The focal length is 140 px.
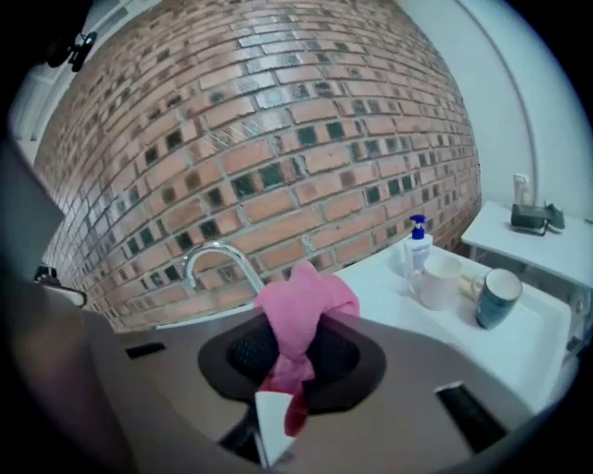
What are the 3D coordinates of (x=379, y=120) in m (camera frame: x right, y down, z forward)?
(0.236, -0.323, 0.295)

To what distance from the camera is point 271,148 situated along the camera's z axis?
0.28m

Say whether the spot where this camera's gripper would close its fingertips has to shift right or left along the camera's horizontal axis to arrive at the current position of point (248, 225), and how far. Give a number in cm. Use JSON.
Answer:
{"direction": "left", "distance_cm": 10.4}

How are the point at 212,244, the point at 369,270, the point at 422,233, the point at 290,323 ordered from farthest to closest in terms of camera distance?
the point at 369,270 → the point at 422,233 → the point at 212,244 → the point at 290,323

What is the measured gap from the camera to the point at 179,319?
1.152ft

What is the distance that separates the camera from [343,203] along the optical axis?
340 millimetres

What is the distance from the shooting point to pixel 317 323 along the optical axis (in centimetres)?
8.2

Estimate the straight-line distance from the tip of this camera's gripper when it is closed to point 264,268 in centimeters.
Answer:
25.7

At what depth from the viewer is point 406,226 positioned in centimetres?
39.6

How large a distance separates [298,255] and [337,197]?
17.6cm

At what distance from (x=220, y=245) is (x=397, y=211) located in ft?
1.57

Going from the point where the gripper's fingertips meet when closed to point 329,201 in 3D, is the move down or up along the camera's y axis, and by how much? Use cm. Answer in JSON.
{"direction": "up", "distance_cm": 13.5}

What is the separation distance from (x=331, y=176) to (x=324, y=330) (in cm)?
32.2

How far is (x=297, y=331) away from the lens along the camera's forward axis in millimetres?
80

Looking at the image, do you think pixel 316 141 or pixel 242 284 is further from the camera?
pixel 242 284

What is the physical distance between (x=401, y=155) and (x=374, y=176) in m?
0.13

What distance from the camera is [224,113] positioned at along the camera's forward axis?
0.24 m

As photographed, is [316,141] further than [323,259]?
No

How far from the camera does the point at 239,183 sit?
11.39 inches

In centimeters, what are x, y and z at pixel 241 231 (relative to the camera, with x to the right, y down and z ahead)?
(-12.9, -0.6, 31.8)

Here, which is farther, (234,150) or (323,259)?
(323,259)

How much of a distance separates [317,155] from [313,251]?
0.24 metres

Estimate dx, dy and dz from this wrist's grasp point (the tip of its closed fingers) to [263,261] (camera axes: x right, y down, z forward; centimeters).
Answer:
(-7.5, 1.5, 23.9)

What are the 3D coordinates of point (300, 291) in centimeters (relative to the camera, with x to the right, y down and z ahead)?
(0.3, 3.8, 8.9)

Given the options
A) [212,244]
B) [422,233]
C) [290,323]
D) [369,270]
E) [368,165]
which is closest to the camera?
[290,323]

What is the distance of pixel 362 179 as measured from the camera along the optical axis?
13.08 inches

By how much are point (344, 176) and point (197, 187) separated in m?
0.35
